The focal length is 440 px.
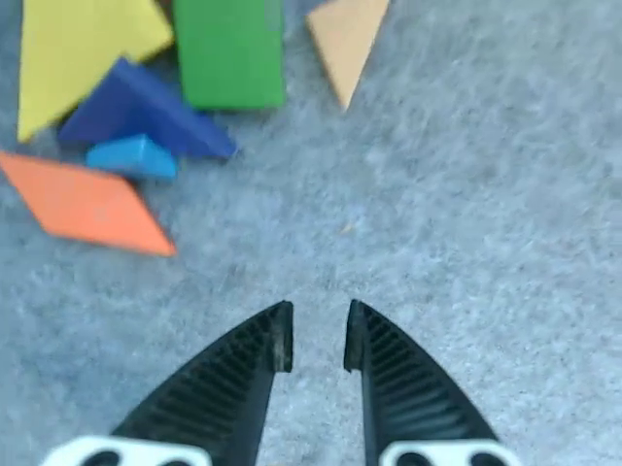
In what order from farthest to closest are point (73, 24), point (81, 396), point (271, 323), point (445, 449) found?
point (81, 396)
point (73, 24)
point (271, 323)
point (445, 449)

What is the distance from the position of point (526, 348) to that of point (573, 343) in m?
0.021

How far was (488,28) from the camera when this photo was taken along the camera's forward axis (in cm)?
15.4

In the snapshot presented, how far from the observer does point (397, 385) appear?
93 millimetres

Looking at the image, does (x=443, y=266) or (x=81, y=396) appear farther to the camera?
(x=81, y=396)

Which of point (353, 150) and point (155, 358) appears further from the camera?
point (155, 358)

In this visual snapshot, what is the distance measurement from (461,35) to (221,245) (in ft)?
0.391

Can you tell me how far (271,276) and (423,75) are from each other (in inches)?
3.85

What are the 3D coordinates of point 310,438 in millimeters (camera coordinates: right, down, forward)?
(-6, 98, 211)

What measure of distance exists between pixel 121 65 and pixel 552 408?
228 mm

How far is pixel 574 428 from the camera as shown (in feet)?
0.685

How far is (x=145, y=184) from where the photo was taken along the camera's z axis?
0.171m

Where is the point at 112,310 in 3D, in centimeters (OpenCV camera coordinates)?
(-9.0, 3.3, 18.9)

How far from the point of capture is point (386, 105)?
6.37 inches

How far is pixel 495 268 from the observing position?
0.600 feet

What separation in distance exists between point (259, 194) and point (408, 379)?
100mm

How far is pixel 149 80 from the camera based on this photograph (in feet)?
0.481

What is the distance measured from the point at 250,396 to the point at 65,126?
0.127m

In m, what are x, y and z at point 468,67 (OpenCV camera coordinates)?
(0.052, -0.060, 0.158)

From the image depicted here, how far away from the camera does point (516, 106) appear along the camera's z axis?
0.531 feet

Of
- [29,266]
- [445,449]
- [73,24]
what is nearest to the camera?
[445,449]

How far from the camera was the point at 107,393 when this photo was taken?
20.2 cm

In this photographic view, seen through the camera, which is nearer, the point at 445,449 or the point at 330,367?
the point at 445,449
